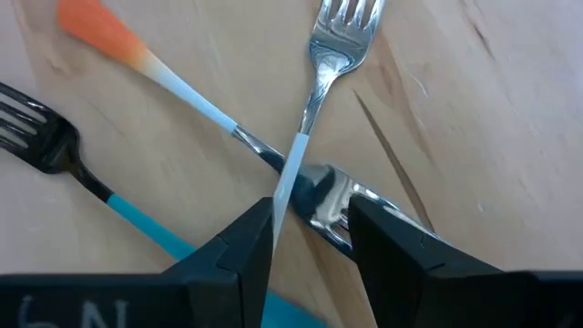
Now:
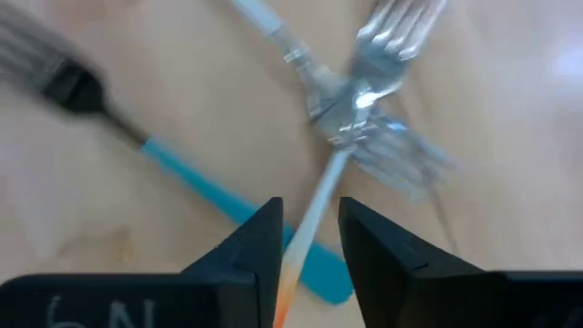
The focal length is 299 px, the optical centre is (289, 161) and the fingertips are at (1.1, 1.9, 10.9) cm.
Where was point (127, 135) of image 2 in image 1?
[95, 189]
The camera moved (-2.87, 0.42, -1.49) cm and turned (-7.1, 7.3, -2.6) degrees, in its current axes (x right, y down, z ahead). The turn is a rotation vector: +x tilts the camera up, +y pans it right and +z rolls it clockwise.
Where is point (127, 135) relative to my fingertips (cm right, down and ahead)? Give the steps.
In image 1: (95, 189)
Lens distortion: small
Corrected for the turn = (95, 189) rotated by (7.1, -7.3, 2.6) degrees = (36, 142)
Shift in x = 36 - 127 = -91 px
Pixels from centre = 36 - 289 = -253 px
Depth = (focal length * move right - pixels from centre * move ahead) / shift = (299 * (-2.87) - (-253) * (-1.49)) / (-91) = (-858.13 - 376.97) / (-91) = -1235.1 / (-91) = 13.6 cm
Right of the camera = (x - centre x) * depth / focal length = (127 - 289) * 13.6 / 299 = -7.4 cm
Down from the camera = (y - centre y) * depth / focal length = (135 - 161) * 13.6 / 299 = -1.2 cm
Offset = (right, down, depth) - fingertips = (-7.4, -1.2, 13.6) - (1.1, 1.9, 10.9) = (-8.5, -3.1, 2.7) cm
Between the fingers? no
